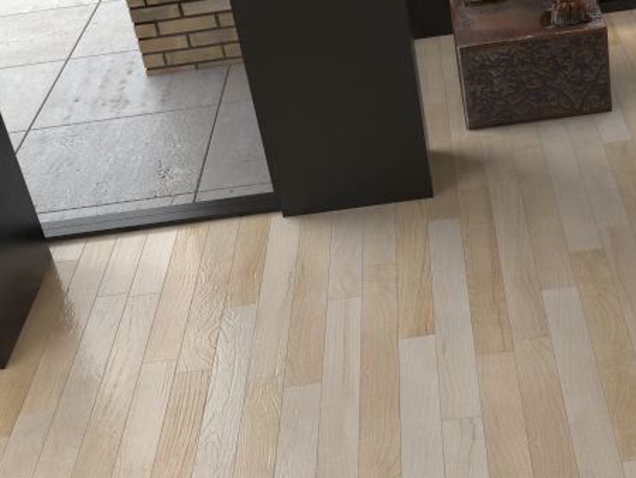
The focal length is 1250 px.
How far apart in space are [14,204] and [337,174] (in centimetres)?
96

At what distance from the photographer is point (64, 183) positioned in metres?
4.17

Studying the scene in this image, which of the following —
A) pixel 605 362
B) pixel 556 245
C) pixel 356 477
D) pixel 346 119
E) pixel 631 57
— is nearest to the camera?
pixel 356 477

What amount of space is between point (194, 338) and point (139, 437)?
44cm

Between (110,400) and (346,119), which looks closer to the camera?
(110,400)

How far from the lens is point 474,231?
12.4ft

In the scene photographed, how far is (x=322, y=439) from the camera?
3.01 meters

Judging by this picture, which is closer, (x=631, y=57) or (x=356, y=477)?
(x=356, y=477)

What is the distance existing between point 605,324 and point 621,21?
221cm

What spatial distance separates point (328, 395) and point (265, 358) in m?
0.27

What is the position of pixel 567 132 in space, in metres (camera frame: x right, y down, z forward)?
(0.85, -0.37, 4.26)

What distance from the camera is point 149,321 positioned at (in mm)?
3649

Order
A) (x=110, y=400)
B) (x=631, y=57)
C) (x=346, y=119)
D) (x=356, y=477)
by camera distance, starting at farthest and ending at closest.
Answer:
(x=631, y=57), (x=346, y=119), (x=110, y=400), (x=356, y=477)

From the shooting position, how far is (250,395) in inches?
127

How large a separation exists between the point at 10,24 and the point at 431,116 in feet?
4.83

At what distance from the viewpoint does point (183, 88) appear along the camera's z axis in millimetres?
3989

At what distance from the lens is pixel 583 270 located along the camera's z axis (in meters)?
3.47

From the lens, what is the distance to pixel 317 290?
11.9 feet

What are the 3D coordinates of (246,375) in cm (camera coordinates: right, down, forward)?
(-19, 36, 331)

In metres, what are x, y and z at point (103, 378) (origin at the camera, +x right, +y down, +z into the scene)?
(-0.57, 0.38, 3.43)

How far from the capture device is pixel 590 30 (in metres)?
4.21

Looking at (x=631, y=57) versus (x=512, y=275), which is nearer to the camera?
(x=512, y=275)

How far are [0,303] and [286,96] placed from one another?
3.38 ft
